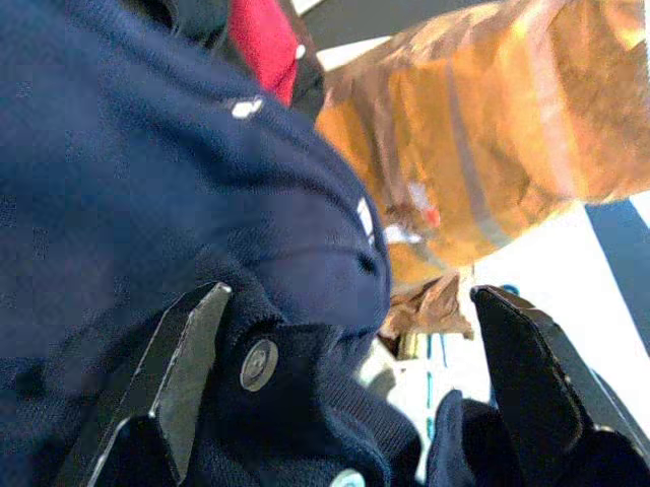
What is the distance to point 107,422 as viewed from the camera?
64 millimetres

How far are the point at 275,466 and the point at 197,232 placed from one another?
0.203 feet

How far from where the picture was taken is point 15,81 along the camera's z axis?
0.271 ft

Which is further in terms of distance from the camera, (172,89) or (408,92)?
(408,92)

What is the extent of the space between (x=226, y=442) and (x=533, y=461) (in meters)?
0.06

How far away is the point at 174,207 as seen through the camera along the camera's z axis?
0.370 ft

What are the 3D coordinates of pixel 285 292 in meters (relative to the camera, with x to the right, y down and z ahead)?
(-0.014, 0.016, 0.132)

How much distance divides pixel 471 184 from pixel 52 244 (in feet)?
0.69

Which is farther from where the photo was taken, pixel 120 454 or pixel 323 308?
pixel 323 308

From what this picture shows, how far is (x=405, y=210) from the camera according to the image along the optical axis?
26.9 centimetres

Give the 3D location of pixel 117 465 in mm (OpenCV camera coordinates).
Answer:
(-32, 33, 62)

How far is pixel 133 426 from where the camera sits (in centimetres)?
6.5

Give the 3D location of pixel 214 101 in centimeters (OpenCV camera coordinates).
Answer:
(-3.3, -4.1, 12.1)

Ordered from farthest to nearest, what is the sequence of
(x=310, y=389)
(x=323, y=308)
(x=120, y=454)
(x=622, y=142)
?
(x=622, y=142) → (x=323, y=308) → (x=310, y=389) → (x=120, y=454)

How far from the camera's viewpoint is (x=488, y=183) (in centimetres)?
23.5

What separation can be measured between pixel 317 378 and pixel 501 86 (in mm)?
194

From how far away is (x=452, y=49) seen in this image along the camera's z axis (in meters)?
0.24

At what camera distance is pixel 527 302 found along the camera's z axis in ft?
0.32

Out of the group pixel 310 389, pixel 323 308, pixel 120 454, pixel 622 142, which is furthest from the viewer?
pixel 622 142

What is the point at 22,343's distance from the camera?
8.5 cm

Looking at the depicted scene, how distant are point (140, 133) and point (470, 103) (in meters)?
0.18

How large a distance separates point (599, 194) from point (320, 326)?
18.8cm
